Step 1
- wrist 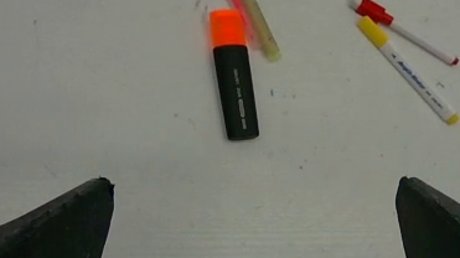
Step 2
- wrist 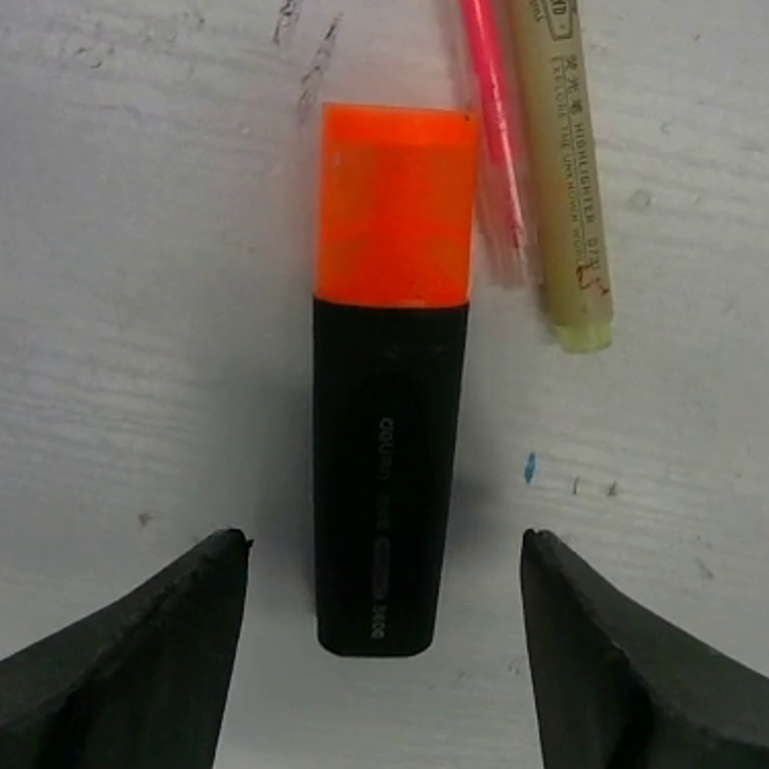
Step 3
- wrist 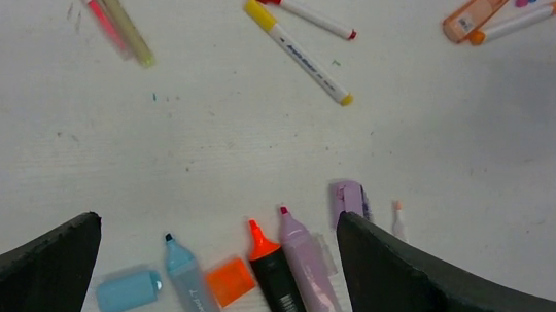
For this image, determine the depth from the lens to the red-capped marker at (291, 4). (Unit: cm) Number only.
34.4

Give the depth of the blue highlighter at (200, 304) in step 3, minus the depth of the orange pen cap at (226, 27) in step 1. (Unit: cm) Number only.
-8.4

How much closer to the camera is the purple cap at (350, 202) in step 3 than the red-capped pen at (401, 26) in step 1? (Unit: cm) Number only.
11.9

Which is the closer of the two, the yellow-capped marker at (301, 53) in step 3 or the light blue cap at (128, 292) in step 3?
light blue cap

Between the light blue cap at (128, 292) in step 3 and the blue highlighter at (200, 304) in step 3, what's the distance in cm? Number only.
5.3

